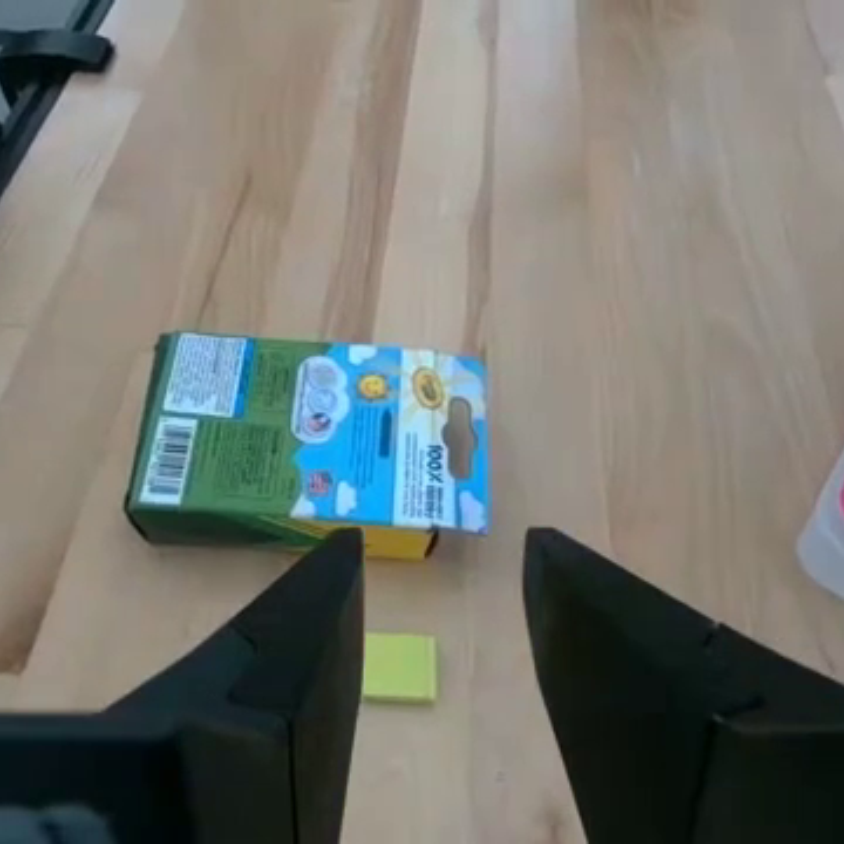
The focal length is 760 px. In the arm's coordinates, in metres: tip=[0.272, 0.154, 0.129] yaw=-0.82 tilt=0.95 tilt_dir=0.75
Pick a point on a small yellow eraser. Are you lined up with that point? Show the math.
Small yellow eraser: at (399, 681)
Going straight down, the gripper lands at: (408, 753)
Gap right in the picture ≈ -0.002 m
Gap up in the picture ≈ 0.020 m
Picture right, in the arm's axes = (cos(yaw), sin(yaw)) = (cos(-0.82), sin(-0.82)) = (0.682, -0.731)
Picture up, in the arm's axes = (-sin(yaw), cos(yaw)) = (0.731, 0.682)
Move = gap right × picture right + gap up × picture up = -0.002 × (0.682, -0.731) + 0.020 × (0.731, 0.682) = (0.013, 0.015) m
Goal = tip + move = (0.272, 0.154) + (0.013, 0.015) = (0.285, 0.169) m
Length of the move = √(0.013² + 0.015²) = 0.01985 m
Lined up (within 0.02 m)? 0.01985 < 0.02, so yes
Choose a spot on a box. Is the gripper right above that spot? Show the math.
Box: at (310, 437)
Going straight down, the gripper lands at: (408, 753)
Gap right in the picture ≈ -0.031 m
Gap up in the picture ≈ 0.094 m
Picture right, in the arm's axes = (cos(yaw), sin(yaw)) = (cos(-0.82), sin(-0.82)) = (0.682, -0.731)
Picture up, in the arm's axes = (-sin(yaw), cos(yaw)) = (0.731, 0.682)
Move = gap right × picture right + gap up × picture up = -0.031 × (0.682, -0.731) + 0.094 × (0.731, 0.682) = (0.048, 0.087) m
Goal = tip + move = (0.272, 0.154) + (0.048, 0.087) = (0.320, 0.241) m
Length of the move = √(0.048² + 0.087²) = 0.099 m
Lined up (within 0.02 m)? 0.099 ≥ 0.02, so no
